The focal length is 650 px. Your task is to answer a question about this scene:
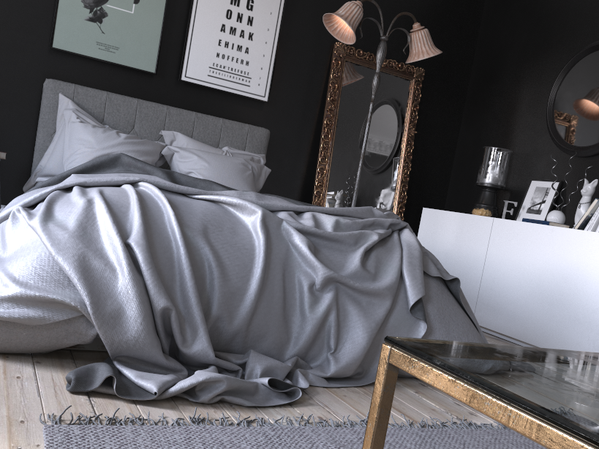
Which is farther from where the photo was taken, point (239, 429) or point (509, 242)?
point (509, 242)

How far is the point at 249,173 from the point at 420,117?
2.20 meters

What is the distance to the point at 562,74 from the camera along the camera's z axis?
5410 mm

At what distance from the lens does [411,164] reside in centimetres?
637

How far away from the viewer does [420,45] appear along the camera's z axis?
540cm

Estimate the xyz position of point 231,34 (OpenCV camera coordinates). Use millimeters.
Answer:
(-557, -1553, 5419)

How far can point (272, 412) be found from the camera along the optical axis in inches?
88.3

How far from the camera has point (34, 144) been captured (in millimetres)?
4914

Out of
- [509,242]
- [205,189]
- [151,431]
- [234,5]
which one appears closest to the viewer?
[151,431]

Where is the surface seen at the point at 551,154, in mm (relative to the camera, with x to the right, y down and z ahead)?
(1916, -531, 4939)

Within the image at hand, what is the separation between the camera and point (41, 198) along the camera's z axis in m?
2.77

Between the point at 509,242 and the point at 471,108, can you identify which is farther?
the point at 471,108

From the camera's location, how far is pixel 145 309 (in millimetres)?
2341

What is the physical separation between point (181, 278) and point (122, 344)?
352mm

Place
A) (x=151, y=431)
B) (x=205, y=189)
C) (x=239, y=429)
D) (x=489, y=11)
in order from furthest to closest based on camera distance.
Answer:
(x=489, y=11) → (x=205, y=189) → (x=239, y=429) → (x=151, y=431)

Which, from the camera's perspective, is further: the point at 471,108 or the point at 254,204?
the point at 471,108

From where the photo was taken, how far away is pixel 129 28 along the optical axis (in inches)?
200

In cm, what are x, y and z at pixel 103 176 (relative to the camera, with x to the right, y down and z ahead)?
(-89, -22, 297)

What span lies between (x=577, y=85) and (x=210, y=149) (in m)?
3.00

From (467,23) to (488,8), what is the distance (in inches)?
9.8

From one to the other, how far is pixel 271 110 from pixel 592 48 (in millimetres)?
2644

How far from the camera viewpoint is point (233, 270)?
2.68 metres

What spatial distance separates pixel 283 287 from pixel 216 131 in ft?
9.19
